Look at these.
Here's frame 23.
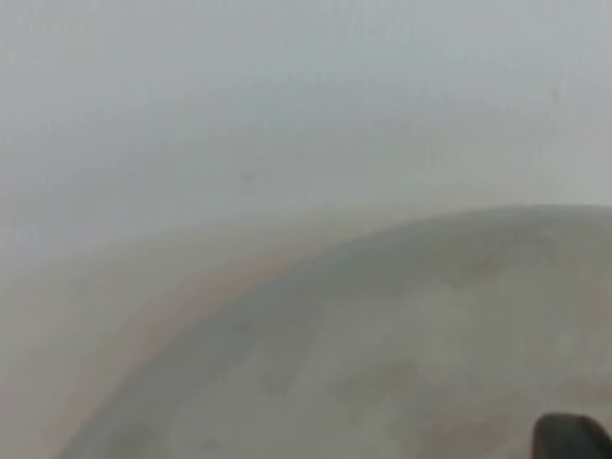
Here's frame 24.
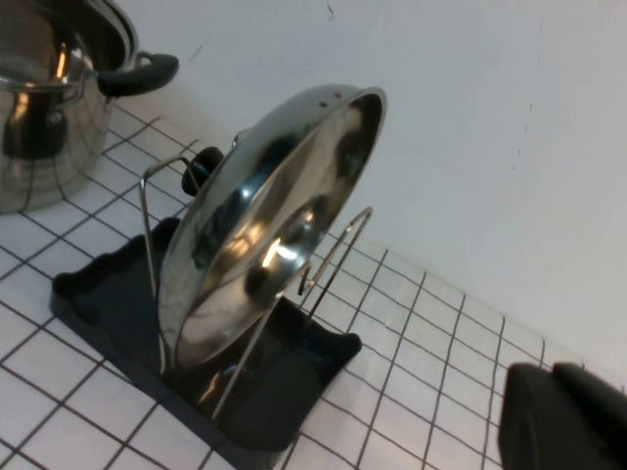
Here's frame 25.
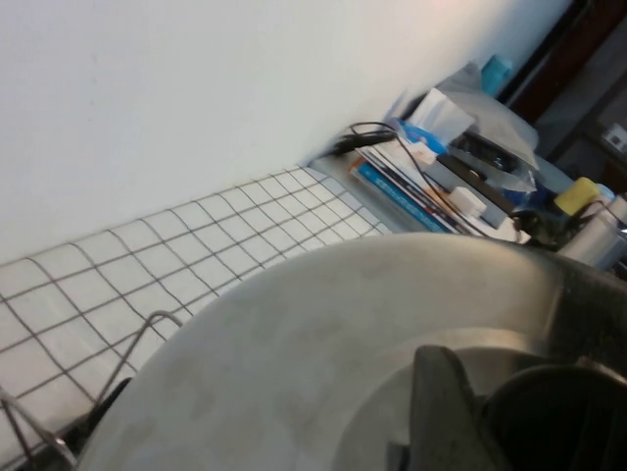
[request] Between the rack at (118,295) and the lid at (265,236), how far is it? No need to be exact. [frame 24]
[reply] 13 centimeters
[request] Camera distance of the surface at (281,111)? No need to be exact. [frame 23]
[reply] 27 centimeters
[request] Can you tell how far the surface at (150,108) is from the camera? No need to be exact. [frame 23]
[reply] 26 centimeters
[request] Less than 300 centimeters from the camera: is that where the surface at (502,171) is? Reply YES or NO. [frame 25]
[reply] YES
